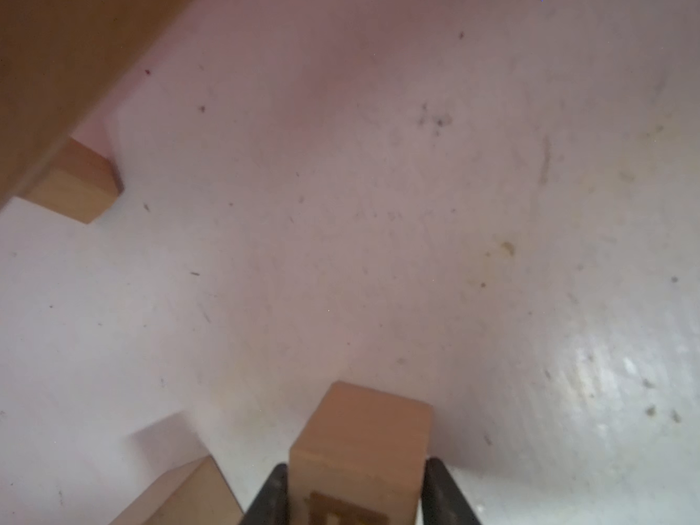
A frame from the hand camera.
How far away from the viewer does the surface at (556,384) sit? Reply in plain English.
The distance from the camera to the surface at (556,384) is 3.4 in.
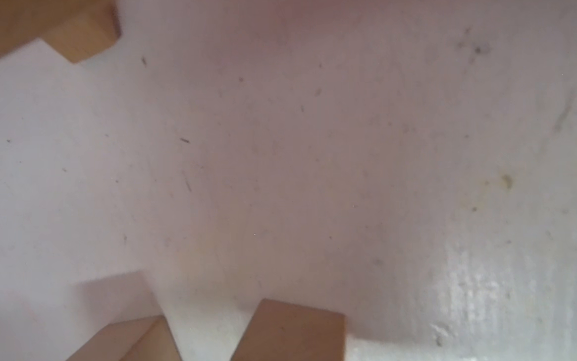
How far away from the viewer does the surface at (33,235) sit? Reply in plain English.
The distance from the camera to the surface at (33,235) is 5.2 in.
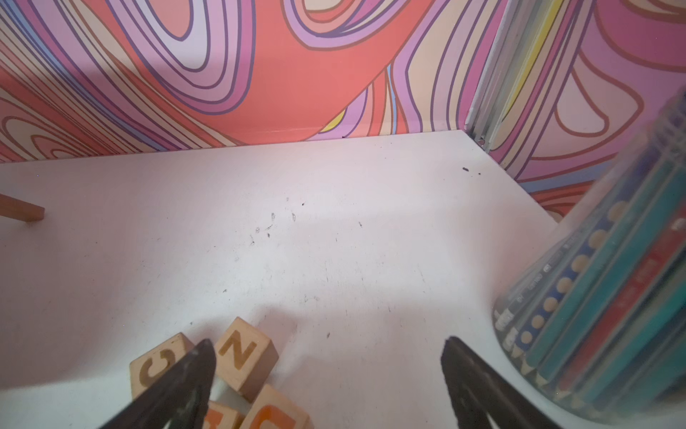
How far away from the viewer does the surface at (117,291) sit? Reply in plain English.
The distance from the camera to the surface at (117,291) is 8.3 in.
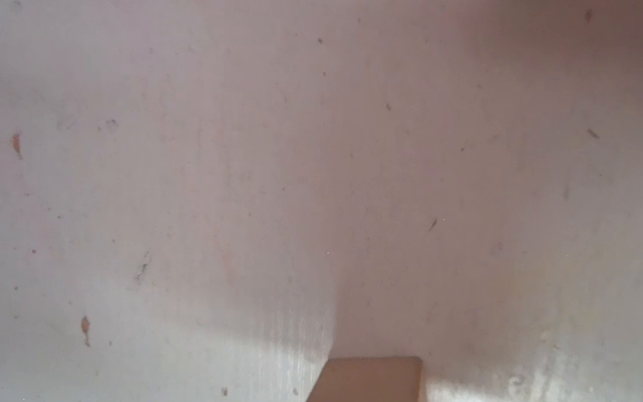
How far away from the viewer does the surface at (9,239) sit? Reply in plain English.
The distance from the camera to the surface at (9,239) is 5.9 in.
